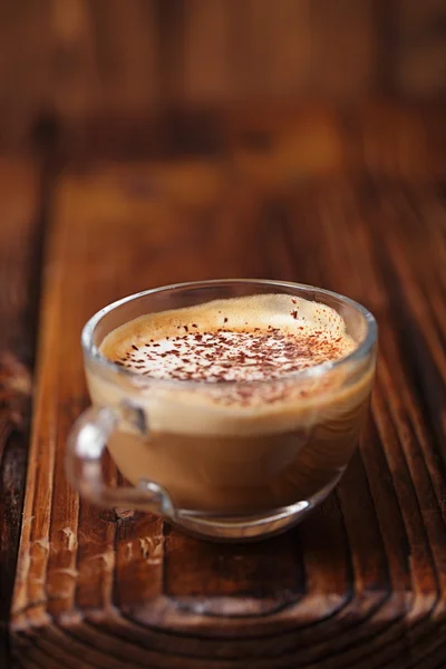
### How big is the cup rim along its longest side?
Estimated 0.096 m.

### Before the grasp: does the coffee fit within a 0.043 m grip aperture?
no

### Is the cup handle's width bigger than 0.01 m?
yes

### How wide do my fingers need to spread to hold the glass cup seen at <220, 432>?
Somewhere near 0.096 m.

